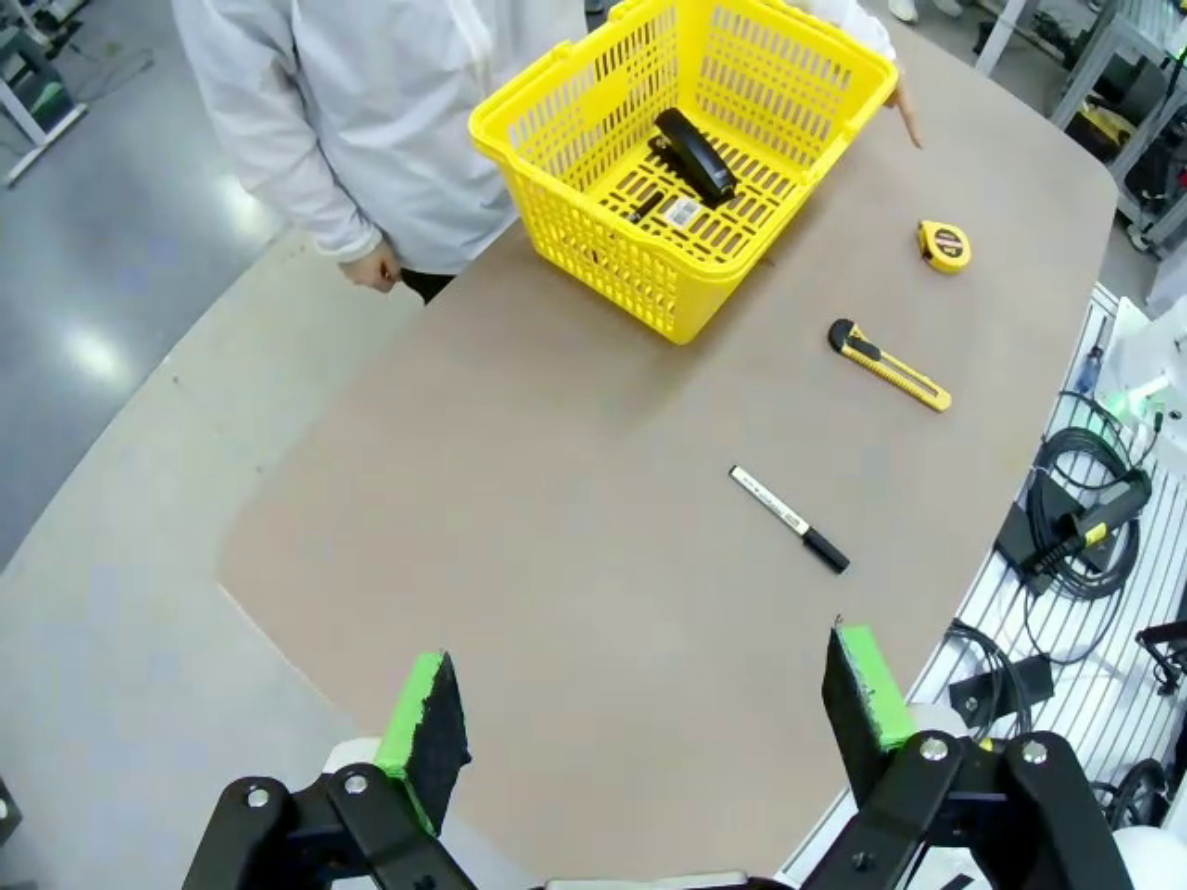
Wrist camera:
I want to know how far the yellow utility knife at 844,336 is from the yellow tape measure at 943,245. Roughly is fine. 19 centimeters
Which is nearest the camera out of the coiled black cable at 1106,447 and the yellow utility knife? the yellow utility knife
